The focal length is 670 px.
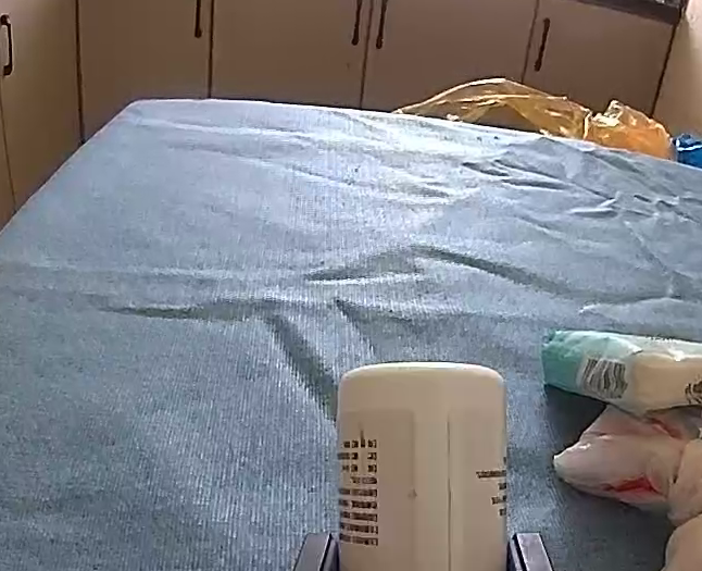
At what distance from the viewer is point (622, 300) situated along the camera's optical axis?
305 mm

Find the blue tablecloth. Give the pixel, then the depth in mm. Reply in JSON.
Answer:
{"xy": [168, 354], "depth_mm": 239}

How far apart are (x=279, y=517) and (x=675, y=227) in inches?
12.73

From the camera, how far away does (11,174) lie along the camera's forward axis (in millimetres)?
1321

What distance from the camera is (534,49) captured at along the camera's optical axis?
145.5cm

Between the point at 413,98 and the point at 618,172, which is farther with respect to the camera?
the point at 413,98

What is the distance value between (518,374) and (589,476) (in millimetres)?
63

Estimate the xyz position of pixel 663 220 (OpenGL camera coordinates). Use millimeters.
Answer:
(199, 47, -397)

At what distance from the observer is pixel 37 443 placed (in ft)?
0.637

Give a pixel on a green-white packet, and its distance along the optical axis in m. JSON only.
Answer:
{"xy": [657, 370], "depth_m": 0.175}

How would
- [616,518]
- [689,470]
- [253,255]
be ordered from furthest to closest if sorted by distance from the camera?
1. [253,255]
2. [616,518]
3. [689,470]

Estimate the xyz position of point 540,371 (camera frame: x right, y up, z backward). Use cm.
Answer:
(7.3, -3.3, -25.0)

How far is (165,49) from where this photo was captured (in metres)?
1.521

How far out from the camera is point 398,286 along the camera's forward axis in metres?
0.292

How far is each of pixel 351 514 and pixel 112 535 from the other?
0.311 ft

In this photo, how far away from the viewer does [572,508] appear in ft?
0.627

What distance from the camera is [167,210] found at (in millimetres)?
335

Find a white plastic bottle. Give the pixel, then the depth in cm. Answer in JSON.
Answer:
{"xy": [418, 484], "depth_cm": 10.4}

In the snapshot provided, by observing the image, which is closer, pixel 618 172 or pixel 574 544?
pixel 574 544

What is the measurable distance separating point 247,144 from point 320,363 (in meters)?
0.225
